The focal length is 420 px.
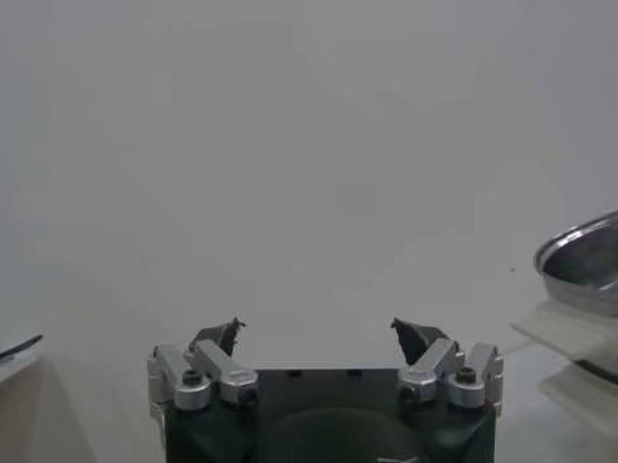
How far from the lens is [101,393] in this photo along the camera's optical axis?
65.6 centimetres

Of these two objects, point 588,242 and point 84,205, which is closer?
point 588,242

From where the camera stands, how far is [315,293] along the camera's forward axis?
0.66 meters

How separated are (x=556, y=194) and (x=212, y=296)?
569 millimetres

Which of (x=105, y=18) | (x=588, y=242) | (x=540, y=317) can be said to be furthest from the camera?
(x=105, y=18)

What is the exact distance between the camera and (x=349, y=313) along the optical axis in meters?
0.66

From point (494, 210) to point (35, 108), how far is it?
2.358 feet

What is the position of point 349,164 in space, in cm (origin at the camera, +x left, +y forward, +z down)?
(-6.1, 63.6, -10.3)

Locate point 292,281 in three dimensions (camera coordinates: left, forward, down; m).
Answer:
(0.026, 0.652, 0.078)

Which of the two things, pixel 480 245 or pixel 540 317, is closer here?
pixel 540 317

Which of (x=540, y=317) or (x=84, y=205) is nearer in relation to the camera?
(x=540, y=317)

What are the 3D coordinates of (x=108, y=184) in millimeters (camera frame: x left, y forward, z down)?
(305, 619, -72)

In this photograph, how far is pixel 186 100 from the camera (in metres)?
0.61

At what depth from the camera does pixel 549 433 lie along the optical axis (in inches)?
18.89

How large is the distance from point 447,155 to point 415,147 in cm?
5.1

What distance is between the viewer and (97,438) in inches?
26.19

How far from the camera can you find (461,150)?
64.5 cm

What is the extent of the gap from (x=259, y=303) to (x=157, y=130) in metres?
0.31

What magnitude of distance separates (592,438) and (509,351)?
8.99 inches

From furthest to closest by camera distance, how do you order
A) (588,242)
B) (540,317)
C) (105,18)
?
(105,18)
(588,242)
(540,317)

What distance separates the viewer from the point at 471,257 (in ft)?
2.19

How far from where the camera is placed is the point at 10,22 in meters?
0.59

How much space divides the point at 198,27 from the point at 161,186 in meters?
0.24
